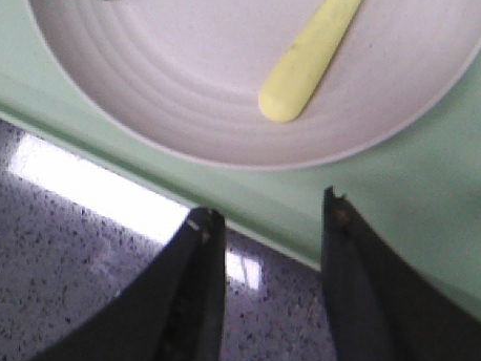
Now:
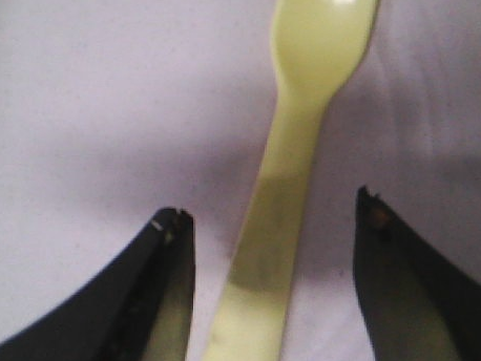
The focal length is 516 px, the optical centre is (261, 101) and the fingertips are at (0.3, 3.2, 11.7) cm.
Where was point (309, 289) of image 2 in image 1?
[350, 48]
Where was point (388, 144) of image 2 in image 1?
out of view
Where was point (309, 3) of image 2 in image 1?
out of view
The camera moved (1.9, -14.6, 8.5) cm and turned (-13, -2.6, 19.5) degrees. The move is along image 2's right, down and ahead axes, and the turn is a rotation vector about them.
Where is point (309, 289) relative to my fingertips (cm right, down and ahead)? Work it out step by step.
In image 1: (350, 48)
Lens distortion: small
With the camera's turn undone = (350, 48) rotated by (13, 2.6, -19.5) degrees = (335, -107)
Shift in y = -107 - 289 = -396 px
Pixels from centre = -107 - 101 = -208 px
Depth = (focal length · move down - pixels from centre · move ahead) / shift = (516 · (-14.6) - (-208) · 8.5) / (-396) = (-7533.6 - (-1768)) / (-396) = -5765.6 / (-396) = 14.6 cm
Right of the camera = (x - centre x) · depth / focal length = (309 - 261) · 14.6 / 516 = 1.4 cm
Down from the camera = (y - centre y) · depth / focal length = (289 - 101) · 14.6 / 516 = 5.3 cm
From the fingertips = (right, down, depth) - fingertips = (1.4, 5.3, 14.6) - (0.3, 3.2, 11.7) = (1.1, 2.1, 2.9) cm
Would closing now pinch that exact spot? no
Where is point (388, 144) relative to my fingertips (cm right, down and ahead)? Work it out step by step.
In image 1: out of view, so can't triangulate
Depth by eye ≈ 14.1 cm
Right of the camera = (x - centre x) · depth / focal length = (388 - 261) · 14.1 / 516 = 3.5 cm
Down from the camera = (y - centre y) · depth / focal length = (144 - 101) · 14.1 / 516 = 1.2 cm
From the fingertips = (right, down, depth) - fingertips = (3.5, 1.2, 14.1) - (0.3, 3.2, 11.7) = (3.2, -2.0, 2.4) cm
Would closing now pinch that exact spot? no
